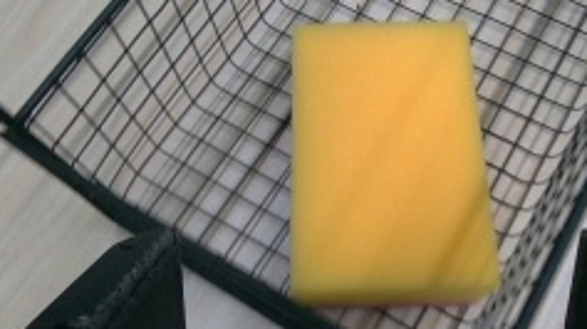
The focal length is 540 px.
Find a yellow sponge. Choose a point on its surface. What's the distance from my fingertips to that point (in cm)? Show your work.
Where the fingertips would meet: pixel (375, 261), depth ≈ 11.4 cm
Yellow sponge: pixel (392, 241), depth ≈ 17.9 cm
Ahead = object depth - fingertip depth = 17.9 - 11.4 = 6.5 cm
Right of the fingertips ≈ 1.1 cm
Down from the fingertips ≈ -0.2 cm
Total distance = sqrt(ahead^2 + right^2 + down^2) = sqrt(6.5^2 + 1.1^2 + (-0.2)^2) = 6.6 cm
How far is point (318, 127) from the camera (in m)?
0.19
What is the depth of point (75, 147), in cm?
23.3
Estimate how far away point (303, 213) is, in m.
0.18
